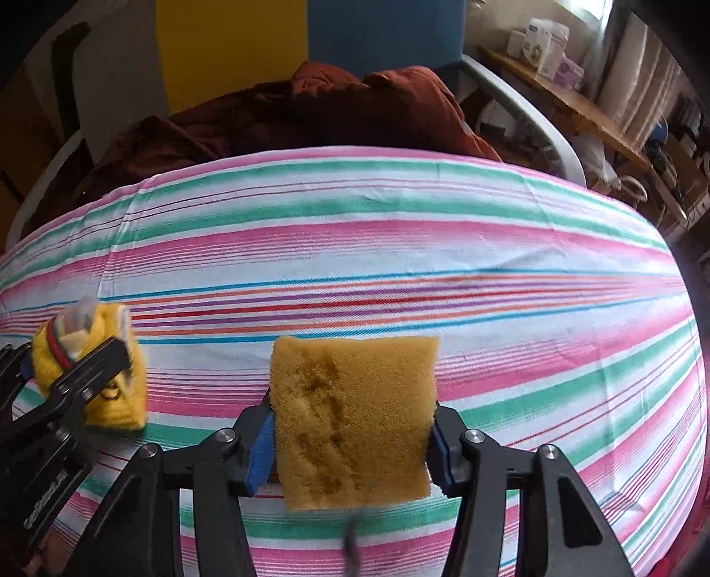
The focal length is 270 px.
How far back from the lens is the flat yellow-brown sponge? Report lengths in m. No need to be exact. around 0.09 metres
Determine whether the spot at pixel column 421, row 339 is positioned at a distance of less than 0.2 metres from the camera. yes
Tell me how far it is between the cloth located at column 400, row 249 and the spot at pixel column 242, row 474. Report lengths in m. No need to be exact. around 0.15 metres
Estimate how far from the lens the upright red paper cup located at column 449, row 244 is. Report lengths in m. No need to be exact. not in frame
